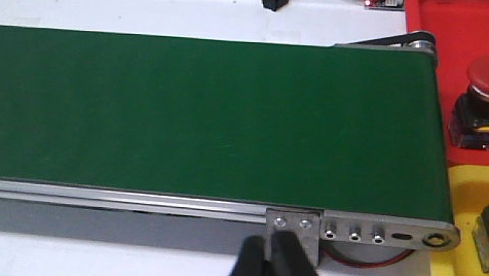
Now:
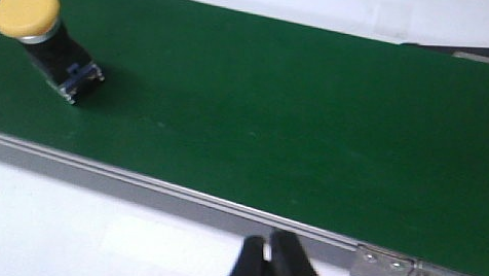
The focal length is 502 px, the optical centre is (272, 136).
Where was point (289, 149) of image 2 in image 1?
[192, 138]
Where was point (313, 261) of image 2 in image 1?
[234, 256]
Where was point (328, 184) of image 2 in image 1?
[232, 162]
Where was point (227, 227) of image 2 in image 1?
[143, 239]
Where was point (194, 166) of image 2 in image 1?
[99, 166]
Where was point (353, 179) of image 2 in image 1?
[256, 154]
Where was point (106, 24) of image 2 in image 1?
[4, 58]
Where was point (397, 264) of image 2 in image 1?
[305, 220]
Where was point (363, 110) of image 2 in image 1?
[258, 97]
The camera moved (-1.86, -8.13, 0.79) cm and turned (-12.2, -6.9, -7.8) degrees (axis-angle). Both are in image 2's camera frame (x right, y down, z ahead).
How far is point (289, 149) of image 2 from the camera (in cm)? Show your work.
In image 1: (192, 138)
Lens distortion: small
With the camera's turn undone = (192, 138) rotated by (12.2, 6.9, 7.8) degrees = (260, 23)
Disparity in y = 23 − 149 = -126 px
Pixels from centre = 23 − 136 = -113 px
Depth = (focal length × move down − pixels from centre × move ahead) / disparity = (502 × (-8.13) − (-113) × 0.79) / (-126) = (-4081.26 − (-89.27)) / (-126) = -3991.99 / (-126) = 31.7 cm
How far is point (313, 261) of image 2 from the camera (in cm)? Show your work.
In image 1: (234, 256)
Lens distortion: small
With the camera's turn undone = (234, 256) rotated by (12.2, 6.9, 7.8) degrees = (286, 145)
Disparity in y = 145 − 261 = -116 px
Pixels from centre = 145 − 136 = 9 px
Depth = (focal length × move down − pixels from centre × move ahead) / disparity = (502 × (-8.13) − 9 × 0.79) / (-116) = (-4081.26 − 7.11) / (-116) = -4088.37 / (-116) = 35.2 cm
